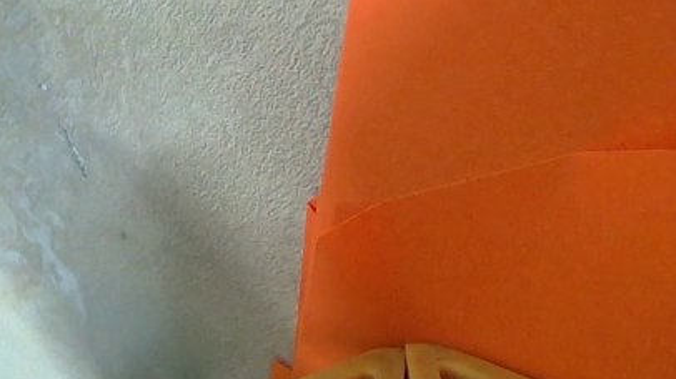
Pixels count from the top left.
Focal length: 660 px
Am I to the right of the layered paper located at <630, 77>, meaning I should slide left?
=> no
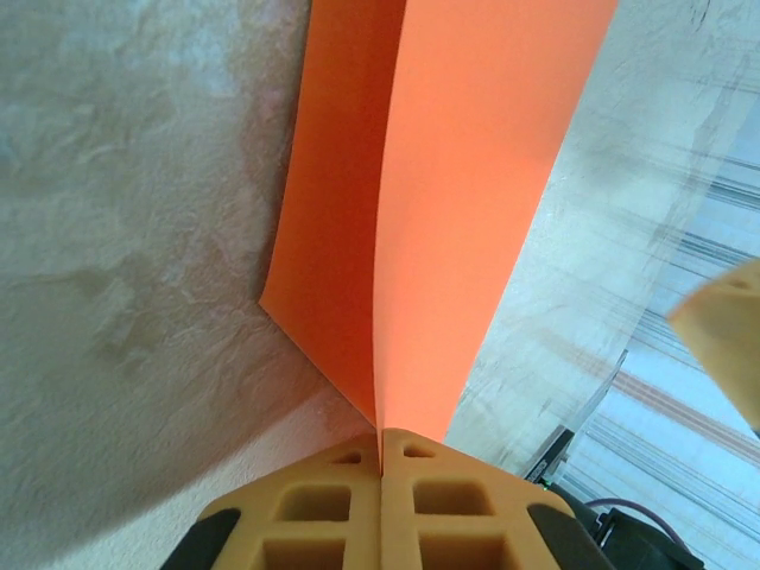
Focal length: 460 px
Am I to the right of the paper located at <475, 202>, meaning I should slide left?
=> no
